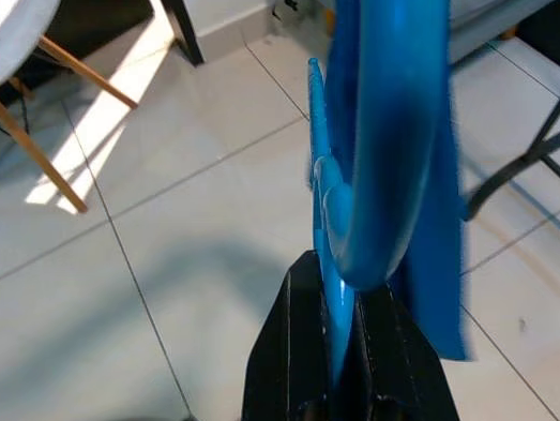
Relative to the camera, pixel x=172, y=296 sits at a depth of 963 mm.
The distance between the lens and pixel x=530, y=174 is 985 mm.
Measured from the camera, the closer of pixel x=345, y=412 and pixel x=138, y=283 is pixel x=345, y=412.
Pixel x=384, y=329 has a depth from the camera of 73 mm.
Between pixel x=426, y=115 and pixel x=26, y=45, the one closer to the camera is pixel x=426, y=115.
